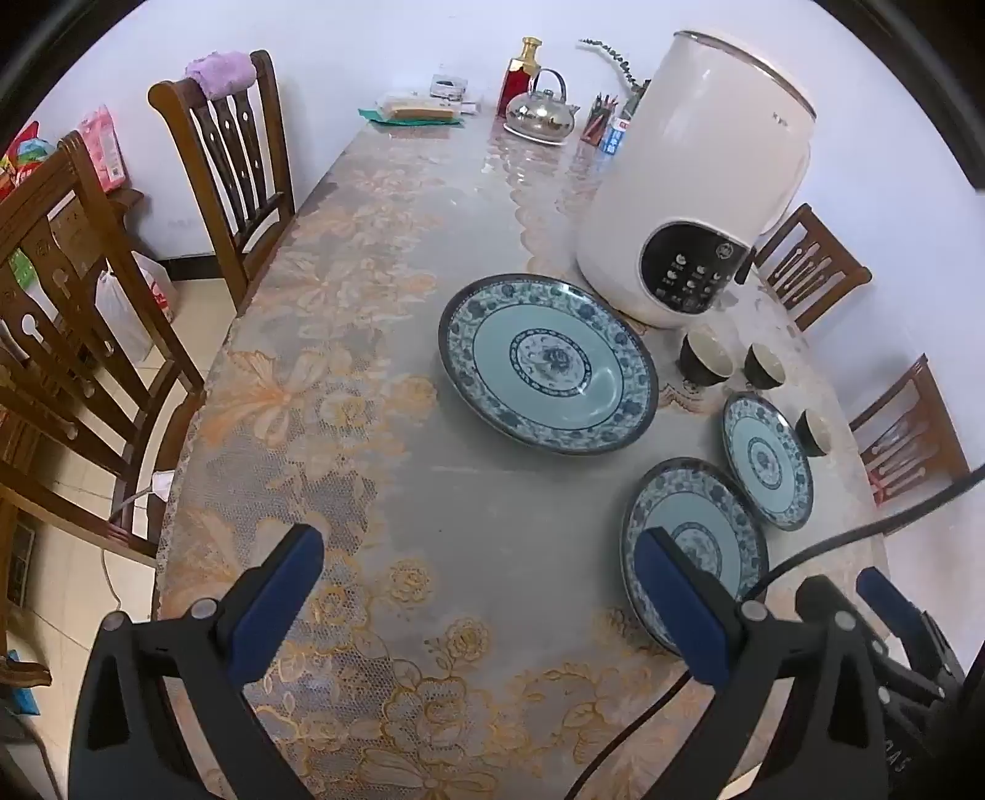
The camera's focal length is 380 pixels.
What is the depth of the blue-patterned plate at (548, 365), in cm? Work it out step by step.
Real size ≈ 17.5 cm
Edges: (445, 309), (652, 420)
Apparent size = √((652 − 445)² + (420 − 309)²) = 235 px
Distance = focal length × real size / apparent size = 380 × 17.5 / 235 = 28.3 cm
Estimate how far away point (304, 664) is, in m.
0.151
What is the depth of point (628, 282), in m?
0.304
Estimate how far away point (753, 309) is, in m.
0.452
